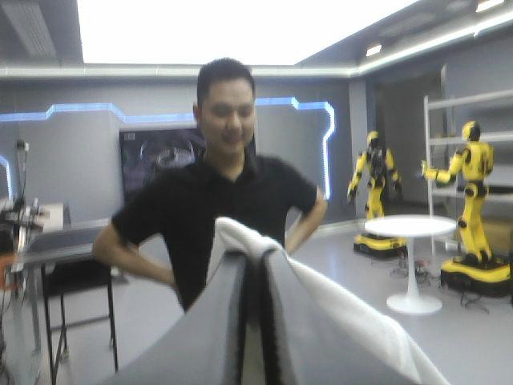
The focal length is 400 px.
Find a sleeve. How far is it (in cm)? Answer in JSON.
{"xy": [138, 220], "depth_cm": 99.3}
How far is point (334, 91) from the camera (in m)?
5.696
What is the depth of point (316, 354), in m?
0.067
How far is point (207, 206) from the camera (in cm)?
98.4
